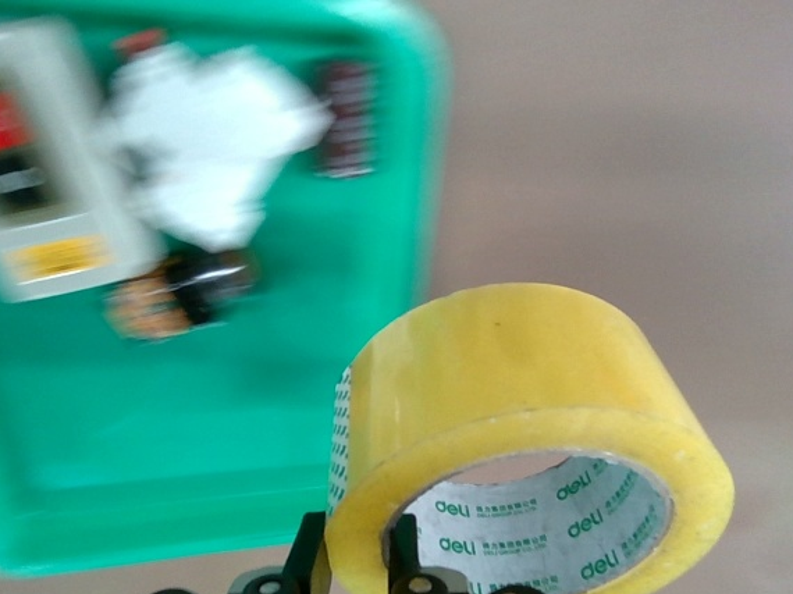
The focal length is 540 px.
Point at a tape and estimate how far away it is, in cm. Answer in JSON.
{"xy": [518, 369], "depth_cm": 12.1}
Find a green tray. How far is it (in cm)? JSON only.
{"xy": [100, 451], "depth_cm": 33.9}
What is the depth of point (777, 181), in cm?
34.5
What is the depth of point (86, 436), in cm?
33.0
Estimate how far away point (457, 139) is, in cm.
28.4
